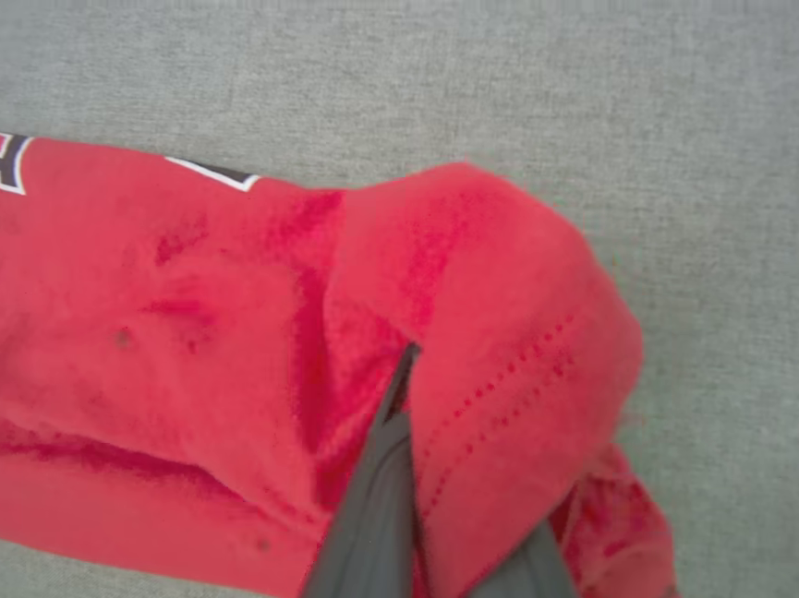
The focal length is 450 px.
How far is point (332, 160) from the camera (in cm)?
15.0
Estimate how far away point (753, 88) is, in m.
0.136
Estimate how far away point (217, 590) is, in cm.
15.0
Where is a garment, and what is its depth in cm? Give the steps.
Pixel: (133, 315)
Endpoints: (246, 588), (275, 180)
Size in pixels = √((275 − 246)² + (588 − 180)²) = 409 px
Actual size ≈ 13.4 cm
Depth = focal length × actual size ÷ size in pixels = 450 × 13.4 ÷ 409 = 14.7 cm
